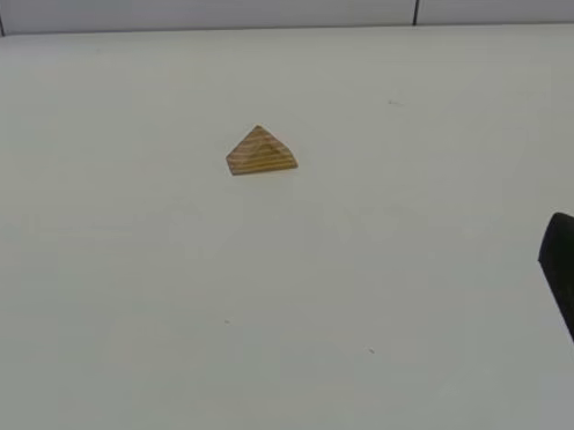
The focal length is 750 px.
### What is the depth value of the spot at pixel (x=321, y=183)?
[A] 0.523 m
[B] 0.269 m
[A]

### For this photo, is the spot at pixel (x=264, y=241) or the spot at pixel (x=345, y=373) closer to the camera?
[A] the spot at pixel (x=345, y=373)
[B] the spot at pixel (x=264, y=241)
[A]

### Can you tell how far the spot at pixel (x=517, y=286) is from the camera?
[A] 1.574 m
[B] 2.967 m
[C] 0.835 m
[D] 0.443 m
[D]

### How far away from the viewer does the spot at pixel (x=26, y=142) sit?
[A] 0.557 m
[B] 0.307 m
[A]

### Okay, how far behind the spot at pixel (x=412, y=206) does the spot at pixel (x=530, y=9) sit?
[A] 0.521 m
[B] 0.245 m
[C] 0.054 m
[D] 0.115 m
[B]

### how far is the spot at pixel (x=412, y=206) from the spot at pixel (x=321, y=183) in real life
[A] 0.064 m
[B] 0.095 m
[C] 0.207 m
[D] 0.140 m
[A]

